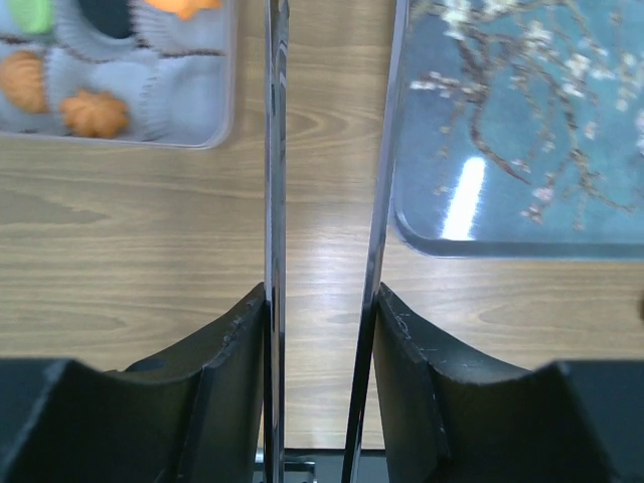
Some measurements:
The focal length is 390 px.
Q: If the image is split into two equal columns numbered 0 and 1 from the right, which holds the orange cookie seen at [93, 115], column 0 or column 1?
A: Column 1.
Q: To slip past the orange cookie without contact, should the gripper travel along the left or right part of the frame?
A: Right.
